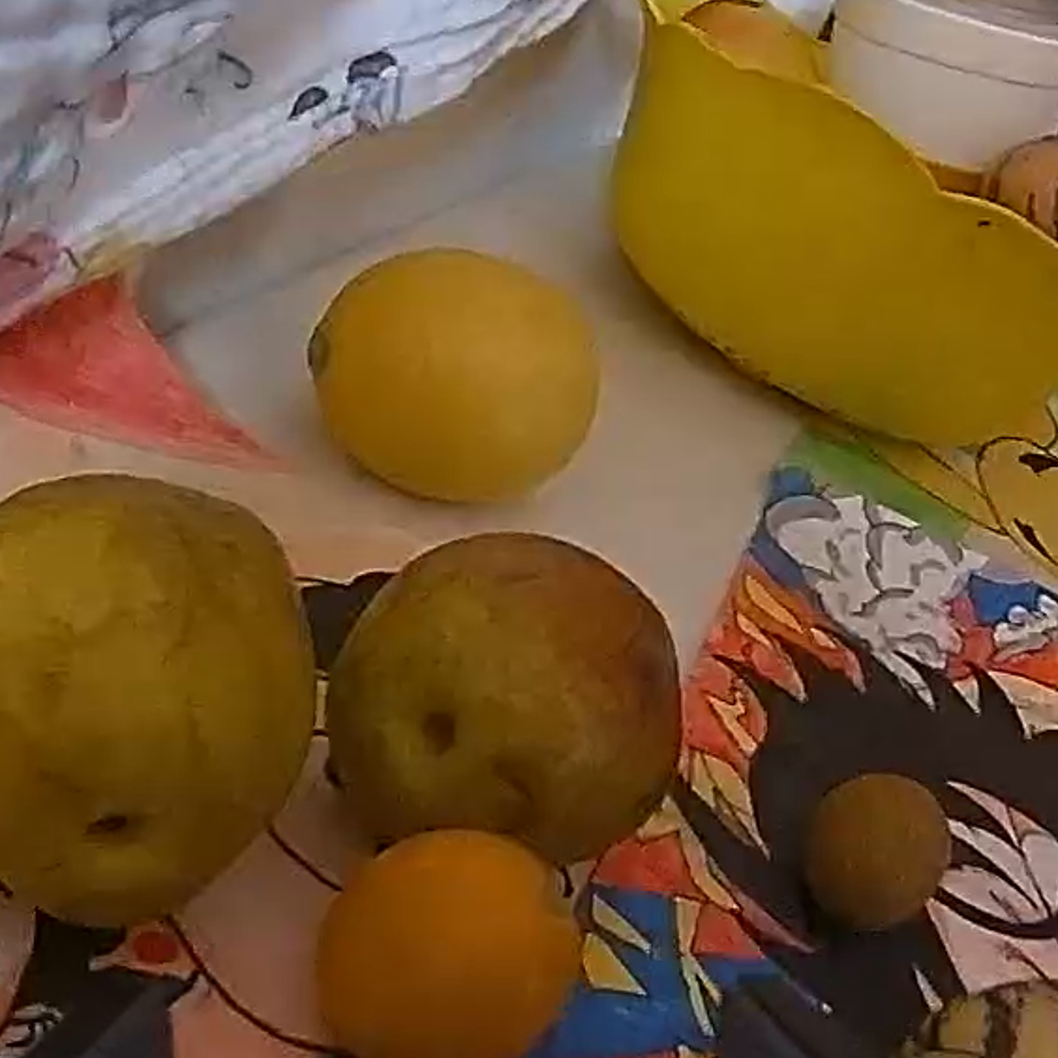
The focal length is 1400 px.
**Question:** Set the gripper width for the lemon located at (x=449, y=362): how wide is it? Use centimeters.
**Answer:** 6.2 centimeters

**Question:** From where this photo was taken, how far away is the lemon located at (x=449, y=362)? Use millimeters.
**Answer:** 277 millimeters

